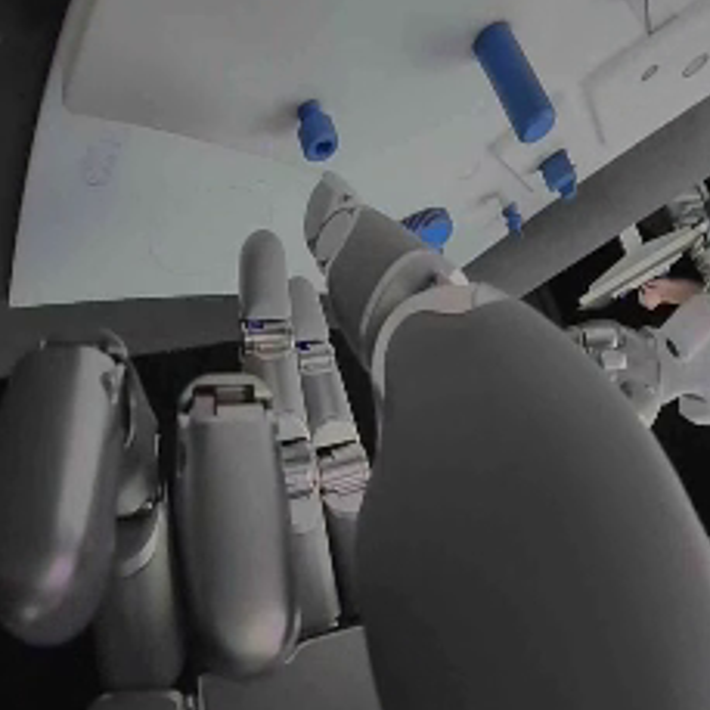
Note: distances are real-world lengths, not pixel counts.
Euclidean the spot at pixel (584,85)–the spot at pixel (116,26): 23 centimeters.
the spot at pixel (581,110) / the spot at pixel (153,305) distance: 29 centimeters.
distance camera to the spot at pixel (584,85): 20 centimeters.
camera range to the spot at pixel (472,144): 23 centimeters.
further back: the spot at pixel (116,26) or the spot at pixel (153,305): The spot at pixel (153,305).
